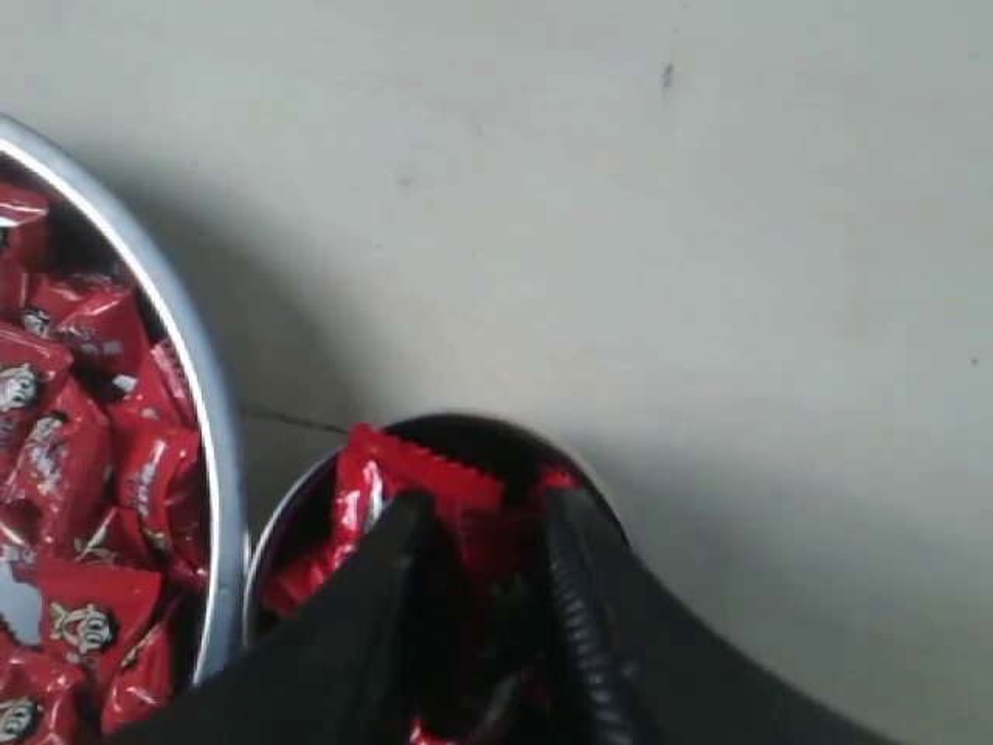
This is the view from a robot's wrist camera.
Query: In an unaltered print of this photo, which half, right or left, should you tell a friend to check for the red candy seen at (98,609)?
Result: left
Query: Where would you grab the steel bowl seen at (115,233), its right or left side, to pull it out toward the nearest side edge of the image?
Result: left
